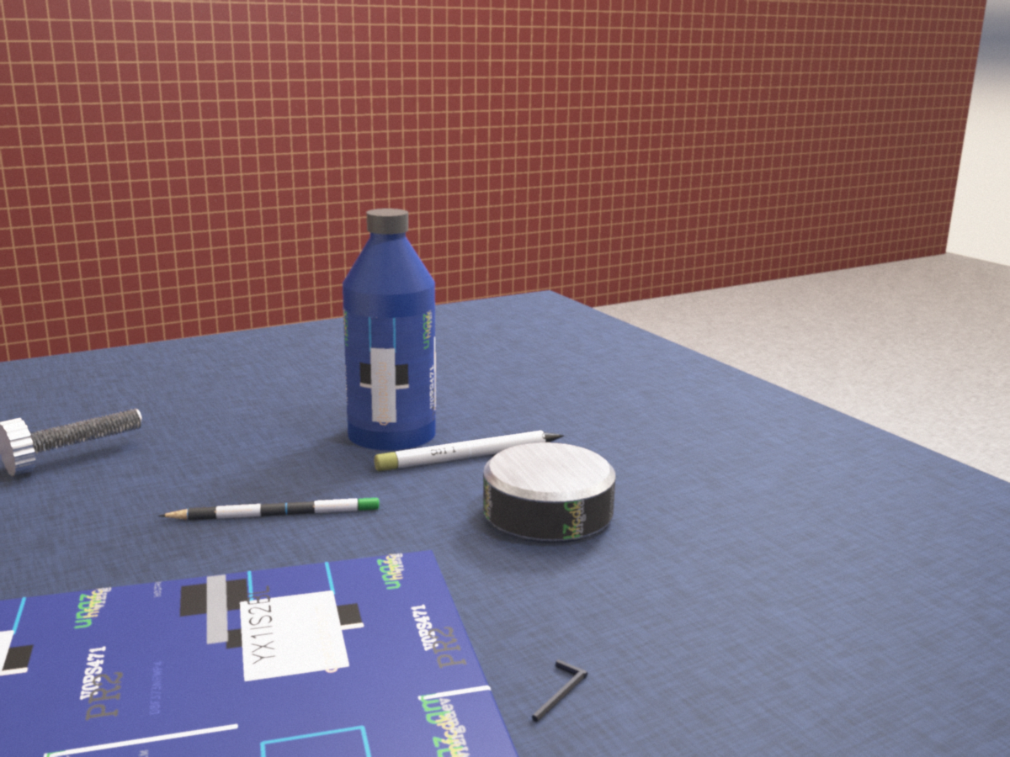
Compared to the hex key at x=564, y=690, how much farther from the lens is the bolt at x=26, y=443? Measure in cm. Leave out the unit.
20.9
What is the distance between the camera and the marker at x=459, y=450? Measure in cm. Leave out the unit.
74.6
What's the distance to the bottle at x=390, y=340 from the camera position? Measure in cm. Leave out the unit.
73.7
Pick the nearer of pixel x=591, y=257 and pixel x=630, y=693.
pixel x=630, y=693
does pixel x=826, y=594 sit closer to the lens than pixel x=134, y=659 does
No
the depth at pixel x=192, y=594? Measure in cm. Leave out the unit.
45.7
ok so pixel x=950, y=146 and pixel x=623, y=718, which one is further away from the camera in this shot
pixel x=950, y=146
